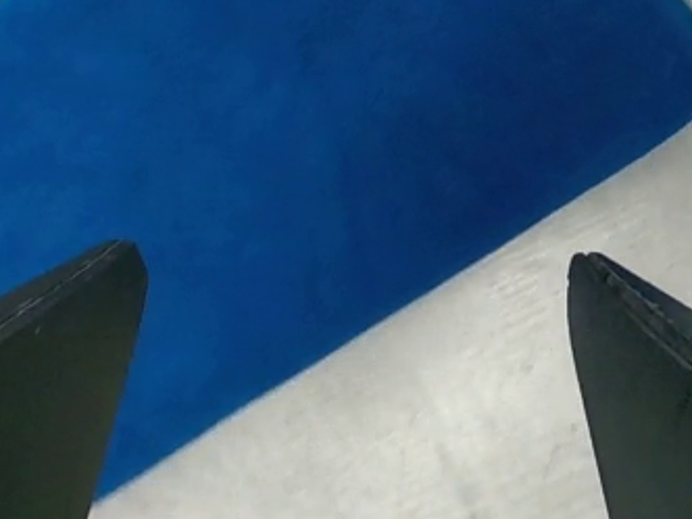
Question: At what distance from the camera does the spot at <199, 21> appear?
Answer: 9.6 inches or so.

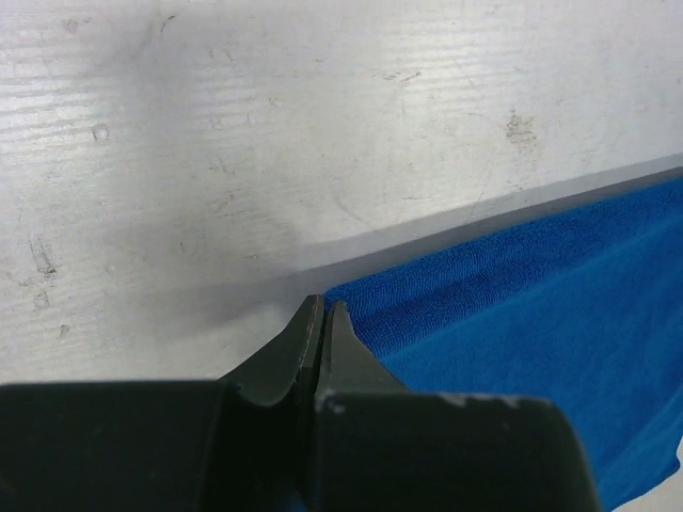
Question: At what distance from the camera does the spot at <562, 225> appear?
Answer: 8.2 inches or so.

